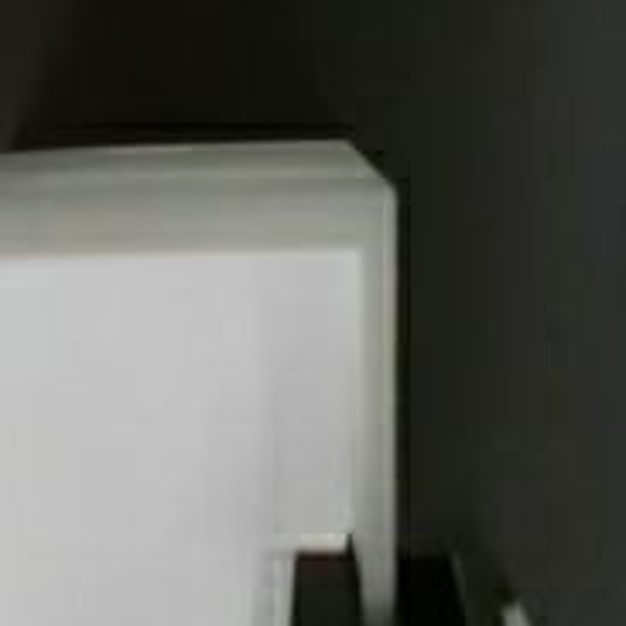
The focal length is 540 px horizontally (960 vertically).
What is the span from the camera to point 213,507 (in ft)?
0.485

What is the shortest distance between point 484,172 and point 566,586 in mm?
94

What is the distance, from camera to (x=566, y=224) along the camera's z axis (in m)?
0.186

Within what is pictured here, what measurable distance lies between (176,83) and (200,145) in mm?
13

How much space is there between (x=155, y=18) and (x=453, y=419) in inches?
5.03

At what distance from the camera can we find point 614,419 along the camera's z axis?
0.634 feet

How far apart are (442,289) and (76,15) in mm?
132

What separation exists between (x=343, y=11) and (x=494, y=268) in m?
0.072

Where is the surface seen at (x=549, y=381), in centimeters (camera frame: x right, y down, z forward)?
(8.5, 1.4, 19.2)

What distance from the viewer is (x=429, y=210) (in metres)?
0.185

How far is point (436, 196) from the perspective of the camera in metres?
0.185

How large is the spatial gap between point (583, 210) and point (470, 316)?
4.4cm

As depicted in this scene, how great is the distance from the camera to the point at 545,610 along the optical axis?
0.201 metres

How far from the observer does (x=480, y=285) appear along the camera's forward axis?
188 millimetres

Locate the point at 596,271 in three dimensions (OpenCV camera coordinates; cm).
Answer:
(10.0, -0.8, 18.8)

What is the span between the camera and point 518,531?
0.198 metres

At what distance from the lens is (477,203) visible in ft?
0.608

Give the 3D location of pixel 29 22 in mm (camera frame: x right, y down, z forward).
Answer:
(-92, -53, 180)
